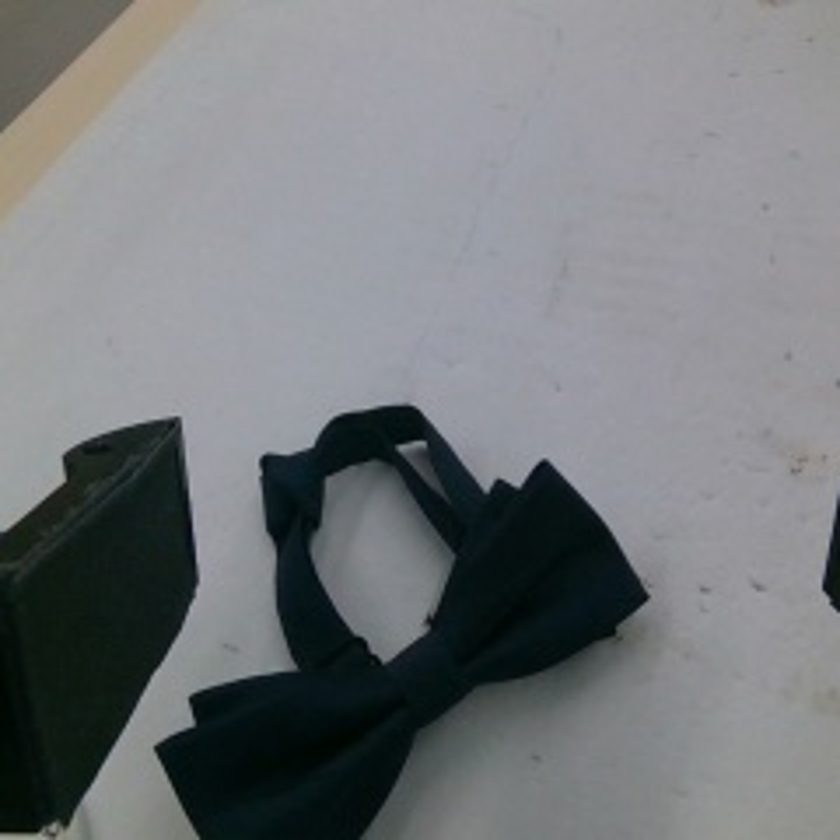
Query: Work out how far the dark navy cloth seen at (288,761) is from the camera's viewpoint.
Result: Around 17.3 centimeters
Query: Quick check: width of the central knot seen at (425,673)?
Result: Around 1.5 centimeters
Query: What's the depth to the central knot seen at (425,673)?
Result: Around 18.0 centimeters
